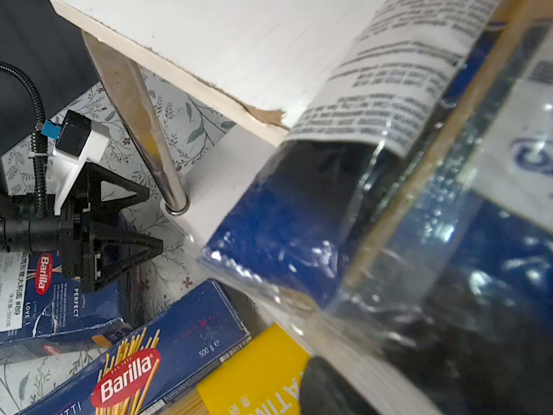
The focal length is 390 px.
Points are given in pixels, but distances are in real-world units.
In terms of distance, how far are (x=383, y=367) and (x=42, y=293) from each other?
0.42 metres

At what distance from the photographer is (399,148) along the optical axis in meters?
0.11

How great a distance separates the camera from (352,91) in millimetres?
128

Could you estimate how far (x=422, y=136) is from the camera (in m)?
0.11

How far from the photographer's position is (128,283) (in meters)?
0.44

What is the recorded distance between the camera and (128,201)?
0.47 metres

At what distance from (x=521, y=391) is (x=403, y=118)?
0.06 m

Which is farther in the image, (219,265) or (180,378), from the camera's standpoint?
(180,378)

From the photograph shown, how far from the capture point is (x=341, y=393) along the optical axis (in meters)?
0.09

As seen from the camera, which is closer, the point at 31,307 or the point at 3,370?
the point at 31,307

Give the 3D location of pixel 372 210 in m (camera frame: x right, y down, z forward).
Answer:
(0.020, 0.000, 0.106)

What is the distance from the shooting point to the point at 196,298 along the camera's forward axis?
44.4cm

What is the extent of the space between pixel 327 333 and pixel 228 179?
38.2cm

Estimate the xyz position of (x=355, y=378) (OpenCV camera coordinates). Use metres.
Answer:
(0.016, 0.036, 0.108)

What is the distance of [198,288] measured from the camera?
450 millimetres

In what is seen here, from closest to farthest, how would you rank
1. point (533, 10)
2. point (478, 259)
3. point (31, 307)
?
point (478, 259) → point (533, 10) → point (31, 307)

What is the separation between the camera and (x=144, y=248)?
38.4 cm

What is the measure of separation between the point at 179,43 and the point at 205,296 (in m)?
0.32

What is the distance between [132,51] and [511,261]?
0.17m

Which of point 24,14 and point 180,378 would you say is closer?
point 180,378

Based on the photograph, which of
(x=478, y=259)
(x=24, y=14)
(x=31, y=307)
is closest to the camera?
(x=478, y=259)

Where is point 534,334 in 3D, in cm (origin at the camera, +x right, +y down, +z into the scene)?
(4.5, 2.1, 9.9)

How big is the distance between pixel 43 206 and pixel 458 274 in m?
0.33
